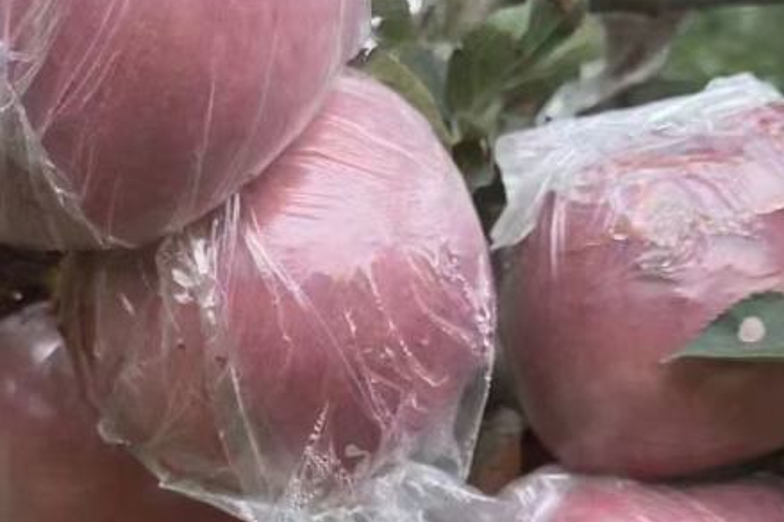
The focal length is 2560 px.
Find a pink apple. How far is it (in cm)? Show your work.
Location: (302, 315)
Edge pixels: (111, 433), (474, 208)
Size in pixels = √((474 - 111)² + (433 - 208)²) = 427 px
Actual size ≈ 7.9 cm
Distance = focal length × actual size / size in pixels = 2560 × 7.9 / 427 = 47.4 cm
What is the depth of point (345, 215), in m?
0.467
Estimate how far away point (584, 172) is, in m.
0.522
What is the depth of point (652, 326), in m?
0.502
